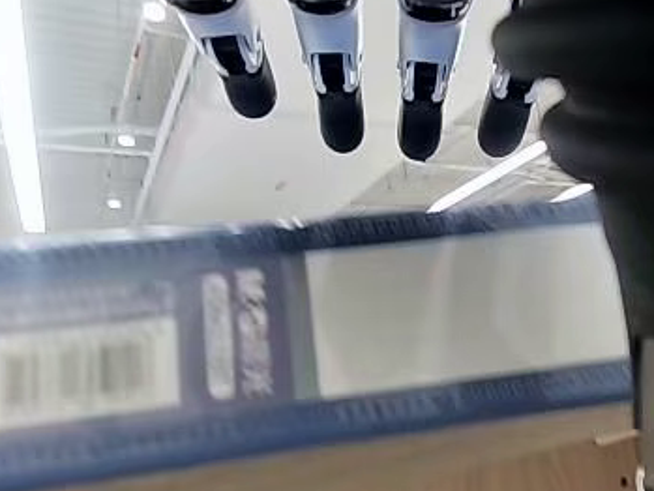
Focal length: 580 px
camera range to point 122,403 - 79 mm.
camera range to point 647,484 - 73 mm.
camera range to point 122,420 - 79 mm.
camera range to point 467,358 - 84 mm.
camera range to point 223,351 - 82 mm.
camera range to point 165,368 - 81 mm.
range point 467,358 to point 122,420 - 48 mm.
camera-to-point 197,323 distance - 83 mm.
